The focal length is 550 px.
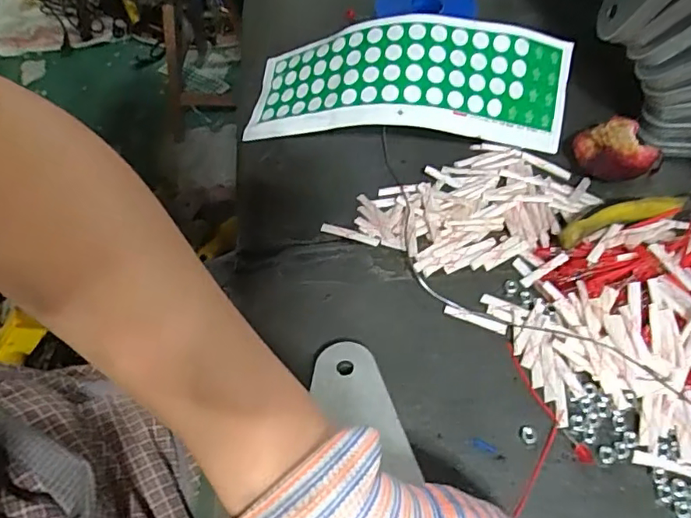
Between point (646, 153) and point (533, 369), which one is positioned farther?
point (646, 153)

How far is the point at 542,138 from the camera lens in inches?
13.72

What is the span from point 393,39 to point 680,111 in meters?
0.176

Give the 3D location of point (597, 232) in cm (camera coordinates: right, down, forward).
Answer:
(14.1, -1.5, 30.4)

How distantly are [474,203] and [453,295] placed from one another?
0.063m

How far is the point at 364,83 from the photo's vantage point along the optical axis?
1.081 feet

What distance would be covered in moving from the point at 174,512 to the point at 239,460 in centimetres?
25.2

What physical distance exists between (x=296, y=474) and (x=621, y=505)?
16.5 centimetres

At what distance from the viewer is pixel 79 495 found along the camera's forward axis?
30.0 cm

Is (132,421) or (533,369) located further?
(132,421)

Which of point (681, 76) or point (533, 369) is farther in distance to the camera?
point (681, 76)

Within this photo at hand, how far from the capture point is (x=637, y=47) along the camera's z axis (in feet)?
1.017

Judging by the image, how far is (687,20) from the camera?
0.284 m

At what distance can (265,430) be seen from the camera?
164 millimetres

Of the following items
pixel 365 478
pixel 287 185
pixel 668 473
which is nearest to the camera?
pixel 365 478

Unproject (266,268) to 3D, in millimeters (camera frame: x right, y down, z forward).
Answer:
(-44, 5, 309)

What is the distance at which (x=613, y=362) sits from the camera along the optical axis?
264 mm

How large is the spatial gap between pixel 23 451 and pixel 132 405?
0.107m

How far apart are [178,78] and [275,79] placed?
39.82 inches

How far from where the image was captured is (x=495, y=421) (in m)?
0.260

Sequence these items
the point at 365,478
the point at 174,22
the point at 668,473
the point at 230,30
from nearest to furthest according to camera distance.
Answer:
1. the point at 365,478
2. the point at 668,473
3. the point at 174,22
4. the point at 230,30

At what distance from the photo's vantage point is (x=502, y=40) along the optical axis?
1.093 ft

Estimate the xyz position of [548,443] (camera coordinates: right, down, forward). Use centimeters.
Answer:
(9.4, 8.5, 25.3)
